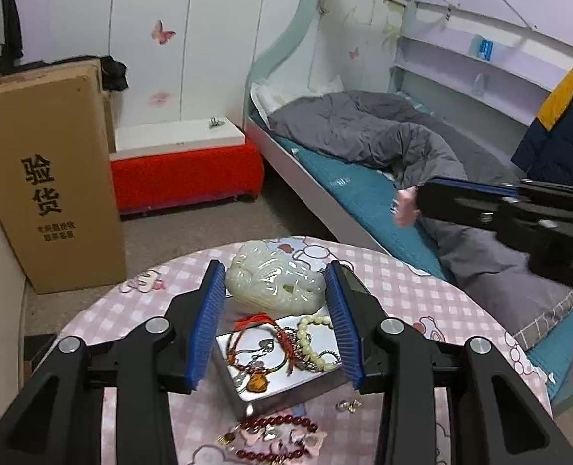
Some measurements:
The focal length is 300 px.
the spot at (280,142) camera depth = 140.0 cm
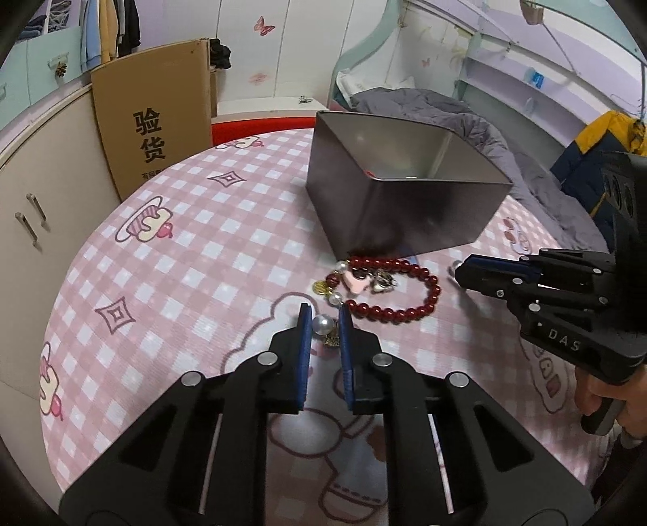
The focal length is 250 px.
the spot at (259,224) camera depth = 17.4 cm
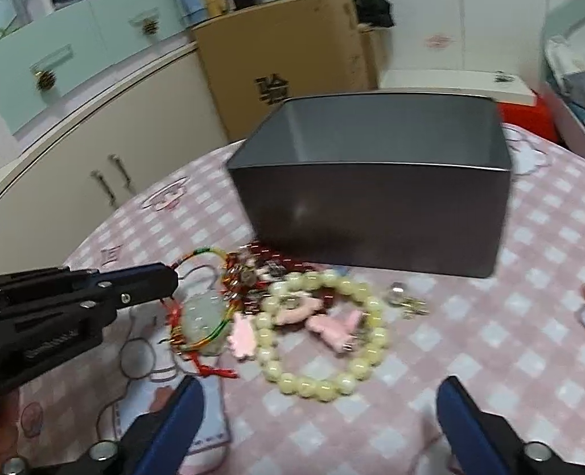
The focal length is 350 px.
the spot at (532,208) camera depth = 19.6 cm
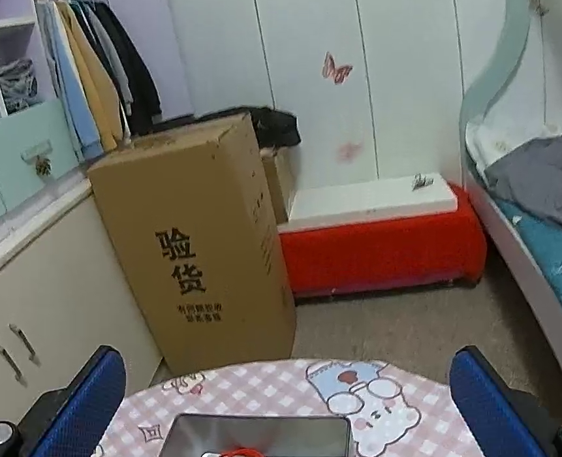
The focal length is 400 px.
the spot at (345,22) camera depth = 143.8 cm
